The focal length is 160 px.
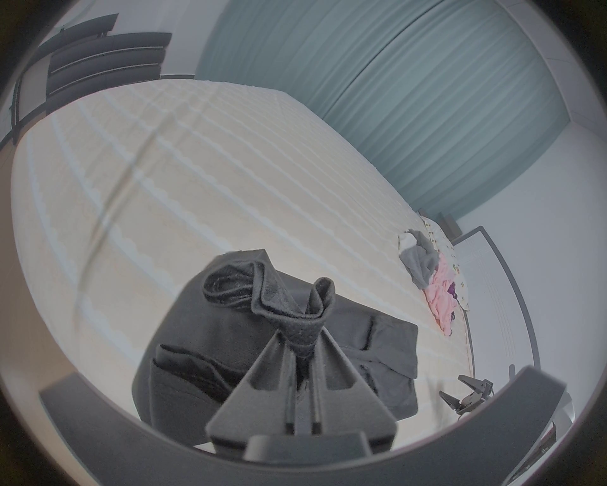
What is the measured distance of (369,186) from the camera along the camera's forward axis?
698 millimetres

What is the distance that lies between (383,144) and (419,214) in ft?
2.728

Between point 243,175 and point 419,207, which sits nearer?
point 243,175

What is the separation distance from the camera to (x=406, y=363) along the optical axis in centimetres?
24.3

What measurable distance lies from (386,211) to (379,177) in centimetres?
48.5

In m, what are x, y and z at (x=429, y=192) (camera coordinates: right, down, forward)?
(1.241, -0.503, 1.333)

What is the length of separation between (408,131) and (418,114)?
173 millimetres

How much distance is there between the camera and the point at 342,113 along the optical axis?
114.3 cm

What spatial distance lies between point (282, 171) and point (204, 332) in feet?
1.080

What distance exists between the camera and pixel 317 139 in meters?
0.636

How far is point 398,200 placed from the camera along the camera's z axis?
38.90 inches

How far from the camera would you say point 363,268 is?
338 mm

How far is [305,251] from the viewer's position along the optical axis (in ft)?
0.877

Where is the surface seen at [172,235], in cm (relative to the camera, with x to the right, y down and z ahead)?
(-15.1, -0.9, 15.9)

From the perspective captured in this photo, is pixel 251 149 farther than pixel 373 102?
No

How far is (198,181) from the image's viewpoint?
21.1 centimetres

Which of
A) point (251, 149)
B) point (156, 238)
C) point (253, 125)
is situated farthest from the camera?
point (253, 125)

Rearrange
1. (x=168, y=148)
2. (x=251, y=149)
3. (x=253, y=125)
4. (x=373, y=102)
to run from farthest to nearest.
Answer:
(x=373, y=102), (x=253, y=125), (x=251, y=149), (x=168, y=148)

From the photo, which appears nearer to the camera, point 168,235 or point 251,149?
point 168,235

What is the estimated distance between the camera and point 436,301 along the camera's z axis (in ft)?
1.517

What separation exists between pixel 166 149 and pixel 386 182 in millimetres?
1266

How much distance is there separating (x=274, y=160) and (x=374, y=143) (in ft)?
4.283

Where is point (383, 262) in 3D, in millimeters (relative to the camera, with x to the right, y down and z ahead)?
(210, 49, 405)
